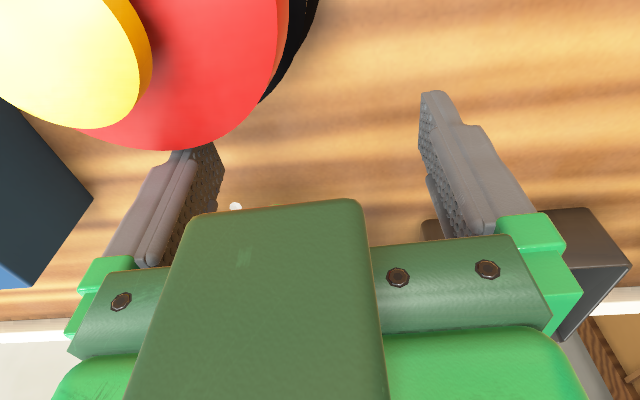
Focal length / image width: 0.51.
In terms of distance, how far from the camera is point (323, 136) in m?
0.221

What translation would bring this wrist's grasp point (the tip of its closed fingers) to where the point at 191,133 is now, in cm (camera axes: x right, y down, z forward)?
(-4.2, 0.7, -3.8)

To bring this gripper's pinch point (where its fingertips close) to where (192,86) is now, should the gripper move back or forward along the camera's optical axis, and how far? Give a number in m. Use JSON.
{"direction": "back", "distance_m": 0.056}

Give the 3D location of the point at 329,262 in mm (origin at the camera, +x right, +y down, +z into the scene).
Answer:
(1, 9, 48)

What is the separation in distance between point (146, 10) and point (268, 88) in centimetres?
5.8

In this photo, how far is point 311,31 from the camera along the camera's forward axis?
0.575 ft

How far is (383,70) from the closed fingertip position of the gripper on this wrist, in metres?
0.067

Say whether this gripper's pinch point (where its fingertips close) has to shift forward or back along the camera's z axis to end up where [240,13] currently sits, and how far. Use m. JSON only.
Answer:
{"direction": "back", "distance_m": 0.066}

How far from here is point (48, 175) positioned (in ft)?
0.741

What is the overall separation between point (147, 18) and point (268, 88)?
0.057 m

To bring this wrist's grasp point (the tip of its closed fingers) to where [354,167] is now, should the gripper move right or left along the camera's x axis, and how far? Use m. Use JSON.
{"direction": "right", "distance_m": 0.027}

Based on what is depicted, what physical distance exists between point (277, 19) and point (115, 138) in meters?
0.073

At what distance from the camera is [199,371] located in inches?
1.55

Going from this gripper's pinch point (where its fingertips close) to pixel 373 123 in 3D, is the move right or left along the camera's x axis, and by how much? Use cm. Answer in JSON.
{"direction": "right", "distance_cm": 3.7}

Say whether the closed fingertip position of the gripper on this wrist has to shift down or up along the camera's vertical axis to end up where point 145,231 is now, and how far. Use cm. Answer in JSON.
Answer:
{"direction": "down", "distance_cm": 4.0}

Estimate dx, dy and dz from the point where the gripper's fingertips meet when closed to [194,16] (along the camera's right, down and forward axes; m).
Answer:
(-0.030, -0.017, -0.069)

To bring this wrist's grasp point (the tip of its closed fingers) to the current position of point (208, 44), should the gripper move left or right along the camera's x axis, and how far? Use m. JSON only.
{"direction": "left", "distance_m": 0.028}

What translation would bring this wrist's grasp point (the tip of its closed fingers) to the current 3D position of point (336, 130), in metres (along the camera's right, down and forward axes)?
(0.013, -0.015, 0.062)

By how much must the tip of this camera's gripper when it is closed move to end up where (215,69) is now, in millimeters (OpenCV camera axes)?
(-28, -7, -58)

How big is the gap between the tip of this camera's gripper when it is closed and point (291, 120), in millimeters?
63
